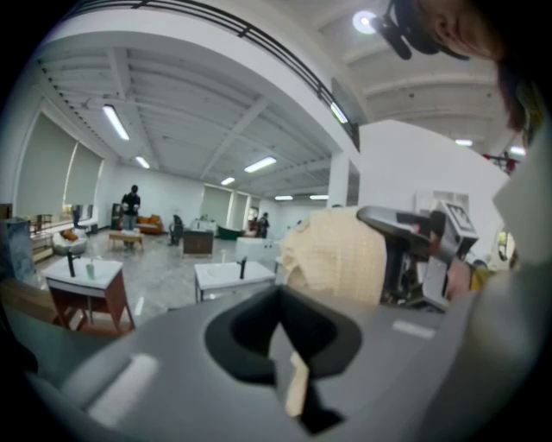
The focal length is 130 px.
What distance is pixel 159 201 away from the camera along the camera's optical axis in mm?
3908

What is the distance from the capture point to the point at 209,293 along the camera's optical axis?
0.84 m

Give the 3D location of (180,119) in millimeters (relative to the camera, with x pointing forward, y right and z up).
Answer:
(1647, -1722, 1816)

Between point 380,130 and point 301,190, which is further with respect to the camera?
point 301,190

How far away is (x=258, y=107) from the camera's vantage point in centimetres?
134.2

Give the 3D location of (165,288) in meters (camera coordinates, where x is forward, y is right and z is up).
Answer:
(1.498, -1.723, -1.047)

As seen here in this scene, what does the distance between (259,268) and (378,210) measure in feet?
4.33

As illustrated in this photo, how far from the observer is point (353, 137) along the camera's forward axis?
267.0cm

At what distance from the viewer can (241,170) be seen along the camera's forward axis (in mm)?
4098

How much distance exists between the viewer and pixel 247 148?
8.847ft

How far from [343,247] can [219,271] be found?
1199mm

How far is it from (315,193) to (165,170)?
597.9cm

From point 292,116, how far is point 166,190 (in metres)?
5.16

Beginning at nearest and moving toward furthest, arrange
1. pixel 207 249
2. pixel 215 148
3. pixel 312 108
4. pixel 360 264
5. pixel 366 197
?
pixel 360 264, pixel 312 108, pixel 366 197, pixel 215 148, pixel 207 249

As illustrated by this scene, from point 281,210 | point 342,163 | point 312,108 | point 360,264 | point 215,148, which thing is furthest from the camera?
point 281,210

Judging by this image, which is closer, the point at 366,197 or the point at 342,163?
the point at 342,163

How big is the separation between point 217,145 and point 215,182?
2.83 m

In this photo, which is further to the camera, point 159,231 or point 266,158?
point 159,231

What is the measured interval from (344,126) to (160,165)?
601.4 cm

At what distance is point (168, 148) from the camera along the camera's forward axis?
8.634 feet

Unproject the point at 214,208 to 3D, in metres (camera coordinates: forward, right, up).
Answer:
(5.328, -2.732, 0.544)

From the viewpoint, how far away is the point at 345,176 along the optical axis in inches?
76.66

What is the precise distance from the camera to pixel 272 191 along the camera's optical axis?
18.973 ft
